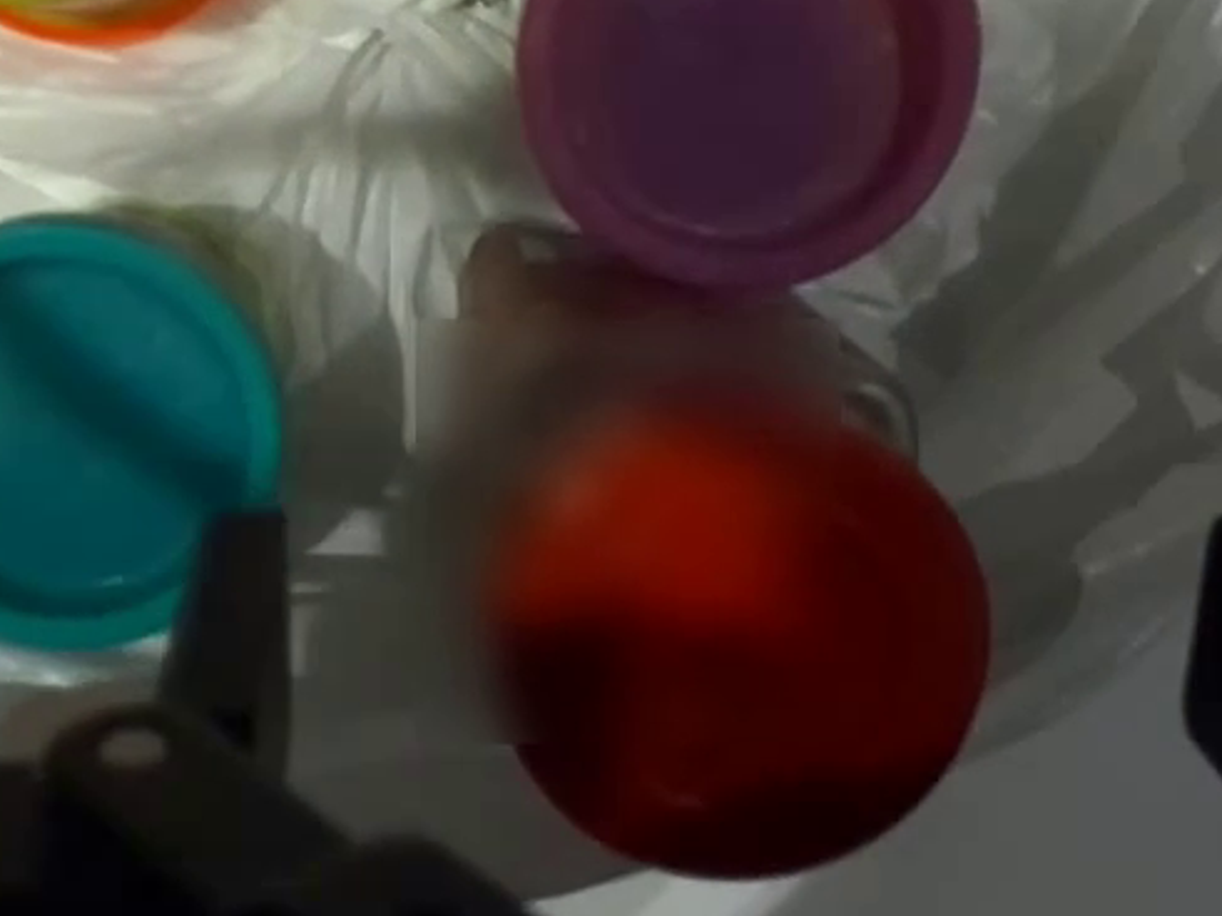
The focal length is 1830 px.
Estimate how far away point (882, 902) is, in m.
0.286
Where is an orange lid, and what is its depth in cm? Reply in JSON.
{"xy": [737, 588], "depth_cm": 15.6}
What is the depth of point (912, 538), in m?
0.155
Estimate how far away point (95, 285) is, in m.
0.205
